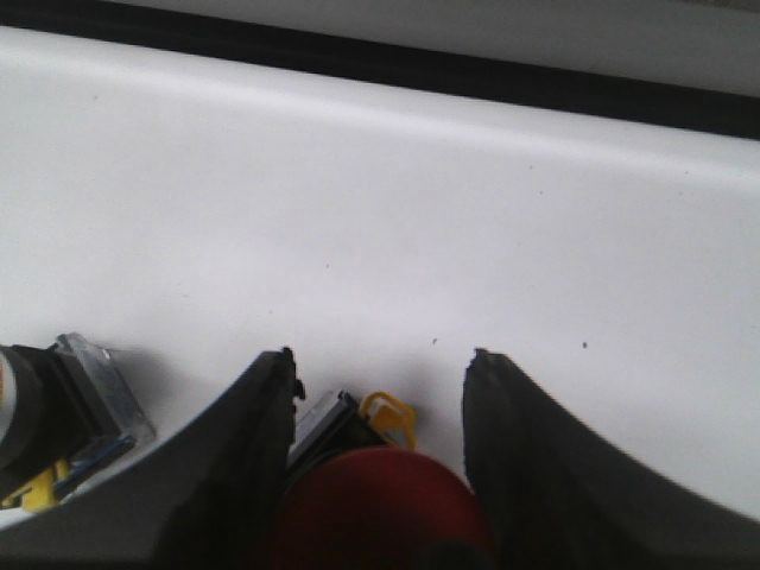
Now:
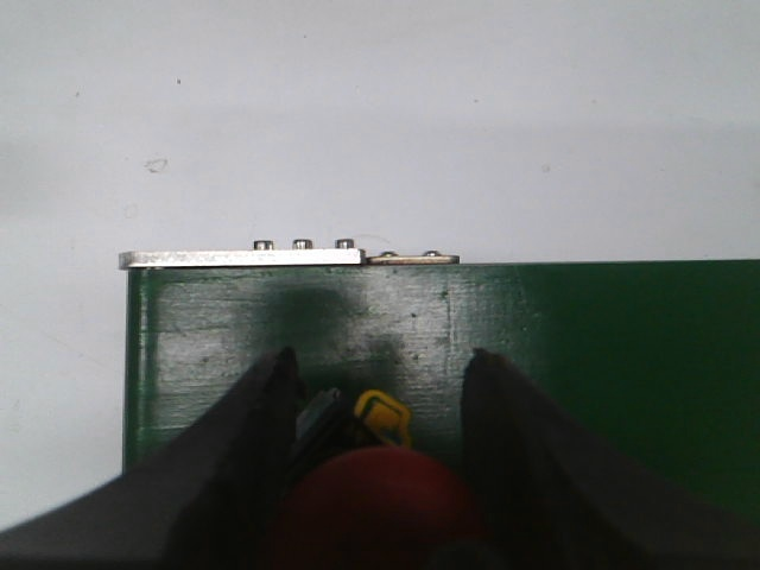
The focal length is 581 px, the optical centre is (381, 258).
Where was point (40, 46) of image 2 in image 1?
[391, 260]
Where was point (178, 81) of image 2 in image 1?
[579, 340]
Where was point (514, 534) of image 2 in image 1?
on the gripper
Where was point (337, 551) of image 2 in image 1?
on the gripper
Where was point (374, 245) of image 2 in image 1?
out of view
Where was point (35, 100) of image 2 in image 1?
[372, 336]
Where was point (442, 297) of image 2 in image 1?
out of view
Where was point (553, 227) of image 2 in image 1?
out of view
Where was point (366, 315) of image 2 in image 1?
out of view
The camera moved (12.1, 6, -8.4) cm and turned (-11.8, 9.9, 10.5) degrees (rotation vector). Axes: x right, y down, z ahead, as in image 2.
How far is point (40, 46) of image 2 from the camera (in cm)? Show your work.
In image 1: (391, 260)
Lens distortion: small
With the camera's turn undone = (391, 260) rotated by (11.8, -9.9, -10.5) degrees = (278, 146)
Parallax in x = 278 - 40 = 238 px
Pixels from centre = 278 - 381 = -103 px
Depth = (focal length × move right - pixels from centre × move ahead) / parallax = (581 × 12.1 - (-103) × (-8.4)) / 238 = (7030.1 - 865.2) / 238 = 6164.9 / 238 = 25.9 cm
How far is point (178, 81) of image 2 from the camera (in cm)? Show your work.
In image 1: (579, 340)
Lens distortion: small
With the camera's turn undone = (579, 340) rotated by (11.8, -9.9, -10.5) degrees = (472, 192)
Parallax in x = 472 - 178 = 294 px
Pixels from centre = 472 - 381 = 91 px
Depth = (focal length × move right - pixels from centre × move ahead) / parallax = (581 × 12.1 - 91 × (-8.4)) / 294 = (7030.1 - (-764.4)) / 294 = 7794.5 / 294 = 26.5 cm
